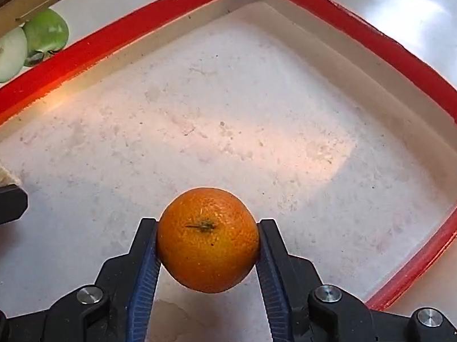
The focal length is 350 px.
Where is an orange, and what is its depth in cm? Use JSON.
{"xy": [208, 238], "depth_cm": 10.1}
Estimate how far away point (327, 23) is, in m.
0.199
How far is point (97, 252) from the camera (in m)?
0.154
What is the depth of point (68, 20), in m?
0.256
